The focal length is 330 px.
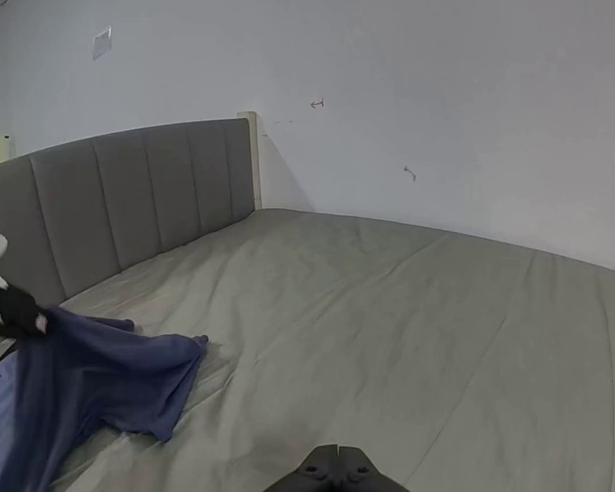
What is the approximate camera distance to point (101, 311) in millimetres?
583

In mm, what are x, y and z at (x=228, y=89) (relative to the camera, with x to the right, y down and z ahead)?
(-323, -649, 1255)

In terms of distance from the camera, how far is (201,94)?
1.324m

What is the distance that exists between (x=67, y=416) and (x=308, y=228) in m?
0.824

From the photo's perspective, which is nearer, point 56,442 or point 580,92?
point 56,442

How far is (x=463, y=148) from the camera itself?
36.72 inches

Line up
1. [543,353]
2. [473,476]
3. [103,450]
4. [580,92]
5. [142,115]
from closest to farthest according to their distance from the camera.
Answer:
1. [473,476]
2. [103,450]
3. [543,353]
4. [580,92]
5. [142,115]

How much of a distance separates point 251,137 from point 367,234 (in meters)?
0.612

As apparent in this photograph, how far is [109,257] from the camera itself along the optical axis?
29.61 inches

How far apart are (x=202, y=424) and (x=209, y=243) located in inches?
25.91

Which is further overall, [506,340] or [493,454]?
[506,340]

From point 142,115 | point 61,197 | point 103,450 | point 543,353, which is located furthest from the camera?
point 142,115

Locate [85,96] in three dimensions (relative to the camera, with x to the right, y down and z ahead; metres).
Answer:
(-1.423, -1.033, 1.722)

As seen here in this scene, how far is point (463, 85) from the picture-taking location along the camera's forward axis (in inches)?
34.29

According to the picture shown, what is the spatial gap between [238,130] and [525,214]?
1002 millimetres

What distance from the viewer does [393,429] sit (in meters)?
0.310

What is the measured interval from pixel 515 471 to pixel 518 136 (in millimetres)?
931

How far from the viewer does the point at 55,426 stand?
10.55 inches

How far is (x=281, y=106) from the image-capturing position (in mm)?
1179

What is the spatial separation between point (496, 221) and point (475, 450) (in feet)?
2.793

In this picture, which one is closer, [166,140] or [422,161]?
[166,140]

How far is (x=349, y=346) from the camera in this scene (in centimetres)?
45.6

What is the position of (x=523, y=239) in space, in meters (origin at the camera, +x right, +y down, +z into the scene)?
(0.686, -0.048, 0.911)
